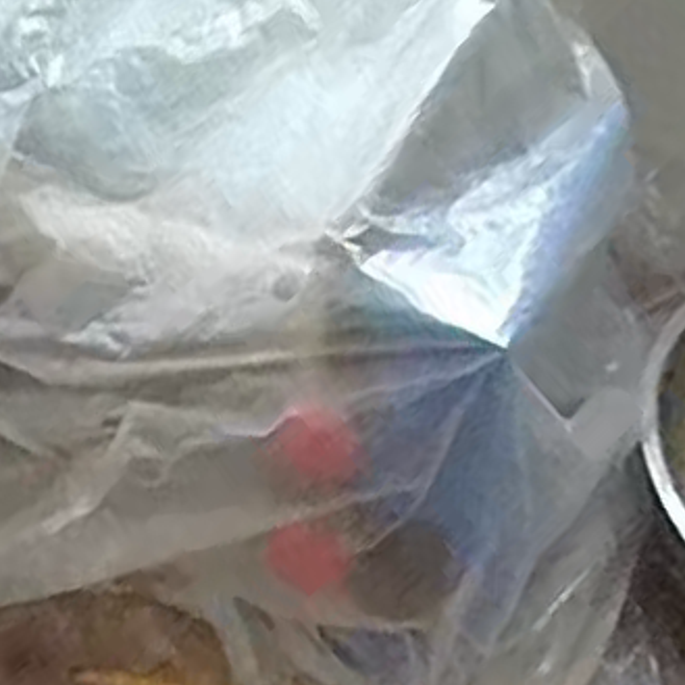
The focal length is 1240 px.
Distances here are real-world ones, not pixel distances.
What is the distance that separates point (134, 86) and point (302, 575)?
0.23 m

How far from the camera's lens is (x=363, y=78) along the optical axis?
509 mm

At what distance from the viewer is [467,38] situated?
497 millimetres

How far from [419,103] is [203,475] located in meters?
0.17

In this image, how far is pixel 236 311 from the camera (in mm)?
475

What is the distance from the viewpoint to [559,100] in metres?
0.54

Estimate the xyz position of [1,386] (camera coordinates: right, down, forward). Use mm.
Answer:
(-145, 18, 530)

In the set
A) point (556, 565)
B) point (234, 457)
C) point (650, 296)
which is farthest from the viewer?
point (650, 296)

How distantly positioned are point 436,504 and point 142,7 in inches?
10.15

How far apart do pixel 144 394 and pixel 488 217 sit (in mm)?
156

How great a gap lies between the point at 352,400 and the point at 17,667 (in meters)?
0.28

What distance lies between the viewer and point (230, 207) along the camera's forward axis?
505mm

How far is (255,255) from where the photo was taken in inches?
19.10

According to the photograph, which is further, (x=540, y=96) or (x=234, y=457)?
(x=540, y=96)

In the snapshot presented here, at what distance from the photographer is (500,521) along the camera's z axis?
486 mm

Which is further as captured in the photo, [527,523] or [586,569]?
[586,569]

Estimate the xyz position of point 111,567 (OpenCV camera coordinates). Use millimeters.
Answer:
(-95, 92, 518)

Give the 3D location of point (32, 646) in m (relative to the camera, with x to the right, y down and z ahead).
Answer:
(-0.156, 0.152, 0.634)

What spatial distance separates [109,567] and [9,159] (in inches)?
6.91

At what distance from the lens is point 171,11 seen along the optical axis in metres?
0.55

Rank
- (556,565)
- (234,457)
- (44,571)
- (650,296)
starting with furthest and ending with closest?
(650,296) > (556,565) > (44,571) > (234,457)

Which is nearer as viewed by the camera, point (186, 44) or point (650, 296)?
point (186, 44)

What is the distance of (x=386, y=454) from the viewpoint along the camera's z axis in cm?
46.7
